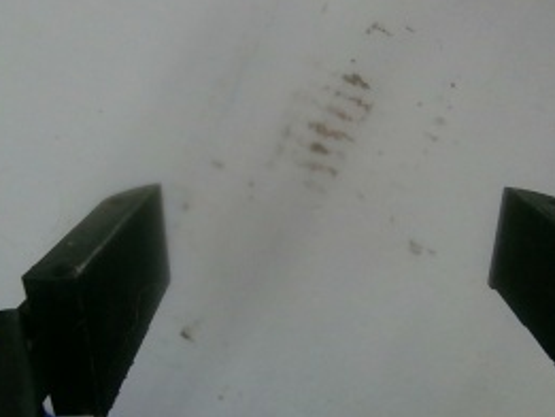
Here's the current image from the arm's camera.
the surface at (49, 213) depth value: 0.282 m
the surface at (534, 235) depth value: 0.087 m
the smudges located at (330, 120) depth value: 0.270 m
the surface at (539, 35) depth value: 0.261 m
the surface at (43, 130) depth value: 0.283 m
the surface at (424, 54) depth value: 0.266 m
